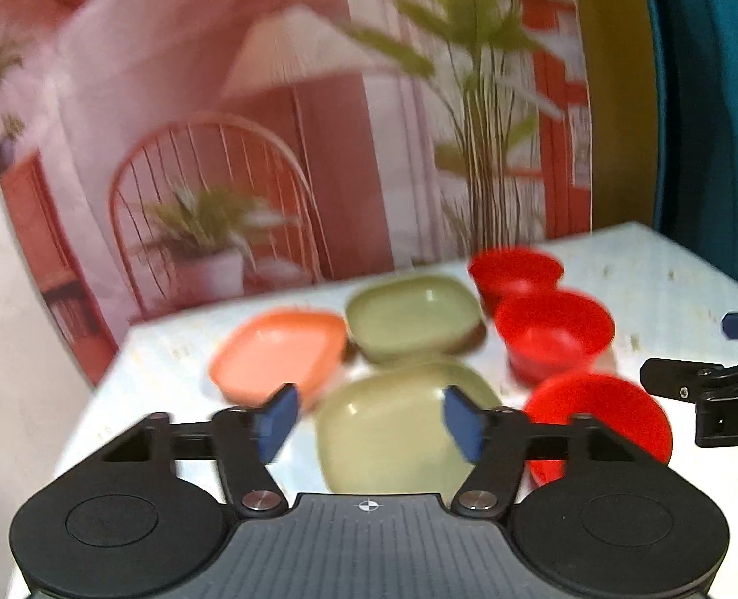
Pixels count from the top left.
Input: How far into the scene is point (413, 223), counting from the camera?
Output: 24.3 inches
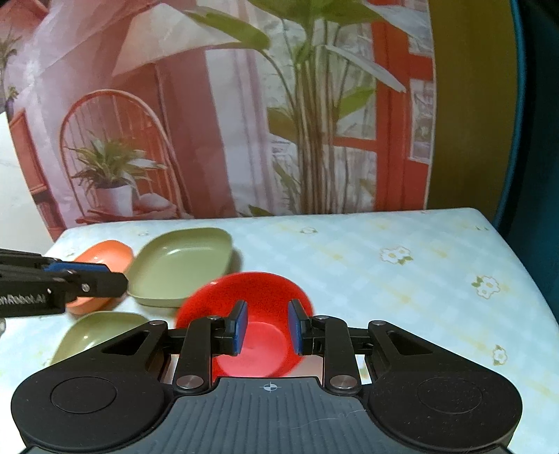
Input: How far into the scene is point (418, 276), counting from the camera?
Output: 11.3 inches
